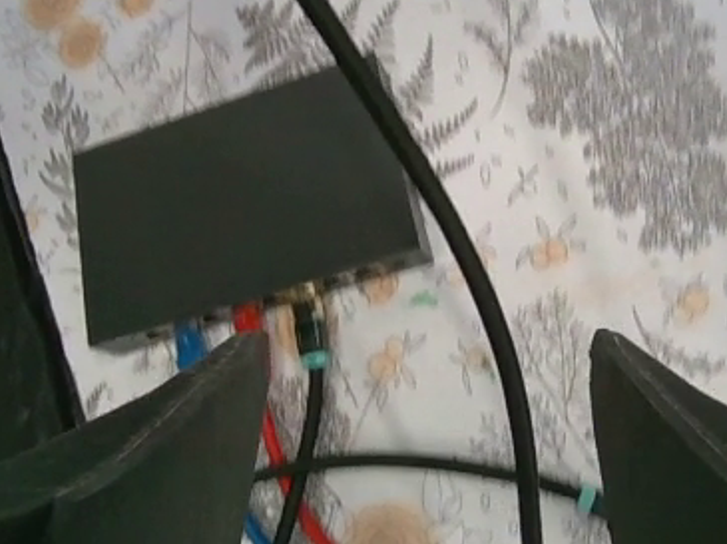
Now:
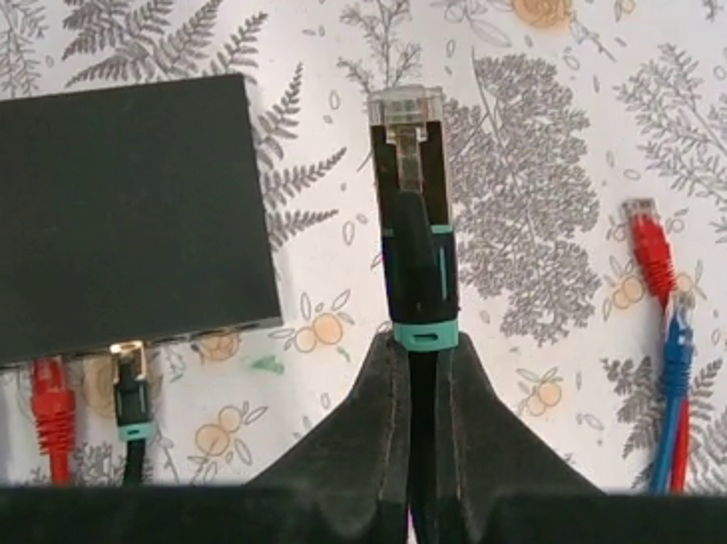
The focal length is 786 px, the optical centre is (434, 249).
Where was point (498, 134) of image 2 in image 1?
[621, 60]
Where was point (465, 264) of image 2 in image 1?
[597, 187]
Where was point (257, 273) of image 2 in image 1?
[399, 212]
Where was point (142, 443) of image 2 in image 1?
[321, 371]
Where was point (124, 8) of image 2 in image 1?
[286, 23]
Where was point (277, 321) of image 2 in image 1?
[424, 255]
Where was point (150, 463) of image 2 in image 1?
[332, 390]
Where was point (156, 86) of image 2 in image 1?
[307, 75]
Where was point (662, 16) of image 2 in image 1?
out of view
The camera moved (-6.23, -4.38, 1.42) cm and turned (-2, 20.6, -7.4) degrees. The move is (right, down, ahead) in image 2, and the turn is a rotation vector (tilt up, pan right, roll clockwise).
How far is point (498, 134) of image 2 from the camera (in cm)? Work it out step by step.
Same point in image 1: (621, 60)
Lens distortion: small
Corrected for the turn = (621, 60) rotated by (2, -20.6, 7.4) degrees = (360, 43)
Shift in x = 360 - 498 = -138 px
Pixels from centre = 360 - 434 = -74 px
Depth = (focal length * move right - pixels from centre * move ahead) / shift = (786 * (-6.23) - (-74) * 1.42) / (-138) = (-4896.78 - (-105.08)) / (-138) = -4791.7 / (-138) = 34.7 cm
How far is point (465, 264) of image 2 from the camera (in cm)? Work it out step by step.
Same point in image 1: (597, 187)
Lens distortion: small
Corrected for the turn = (597, 187) rotated by (2, -20.6, 7.4) degrees = (320, 163)
Shift in x = 320 - 465 = -145 px
Pixels from centre = 320 - 434 = -114 px
Depth = (focal length * move right - pixels from centre * move ahead) / shift = (786 * (-6.23) - (-114) * 1.42) / (-145) = (-4896.78 - (-161.88)) / (-145) = -4734.9 / (-145) = 32.7 cm
